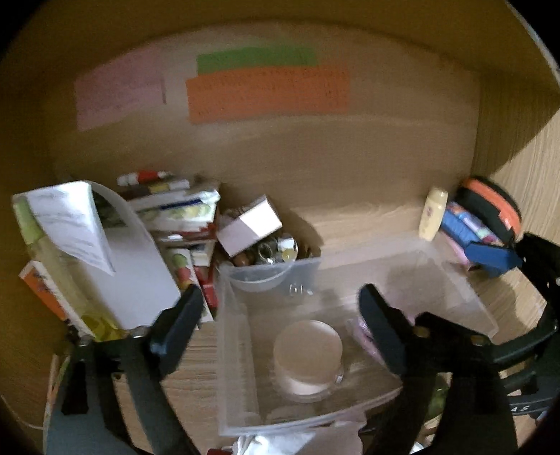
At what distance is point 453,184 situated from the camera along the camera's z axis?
0.343 meters

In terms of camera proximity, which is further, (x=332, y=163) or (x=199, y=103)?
(x=332, y=163)

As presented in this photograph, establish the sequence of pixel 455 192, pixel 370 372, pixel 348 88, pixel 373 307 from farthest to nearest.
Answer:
pixel 455 192 > pixel 348 88 > pixel 370 372 > pixel 373 307

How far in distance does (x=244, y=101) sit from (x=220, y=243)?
0.173 metres

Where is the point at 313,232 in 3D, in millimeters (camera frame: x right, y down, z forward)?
(53, 8, 345)

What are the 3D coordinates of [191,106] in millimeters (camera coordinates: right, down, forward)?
(-107, -145, 219)

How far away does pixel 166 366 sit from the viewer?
0.208 ft

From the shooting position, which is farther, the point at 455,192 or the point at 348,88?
the point at 455,192

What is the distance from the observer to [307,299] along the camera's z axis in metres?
0.270

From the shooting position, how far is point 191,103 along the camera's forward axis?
0.218 m

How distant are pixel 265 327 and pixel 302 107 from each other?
270 mm

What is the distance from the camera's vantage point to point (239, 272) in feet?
0.721

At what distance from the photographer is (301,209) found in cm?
32.1

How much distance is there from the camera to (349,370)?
0.185 m

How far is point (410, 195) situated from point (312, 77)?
0.855 ft

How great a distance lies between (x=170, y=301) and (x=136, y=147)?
0.196m

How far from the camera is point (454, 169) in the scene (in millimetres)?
324

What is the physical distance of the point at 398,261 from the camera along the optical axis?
0.313m

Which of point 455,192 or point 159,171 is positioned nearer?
point 159,171

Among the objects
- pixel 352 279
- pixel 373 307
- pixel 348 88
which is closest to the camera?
pixel 373 307

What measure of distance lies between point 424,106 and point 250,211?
316 mm

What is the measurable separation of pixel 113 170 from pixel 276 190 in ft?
0.778

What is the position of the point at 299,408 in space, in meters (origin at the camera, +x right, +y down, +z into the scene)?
(0.018, 0.172, 0.156)
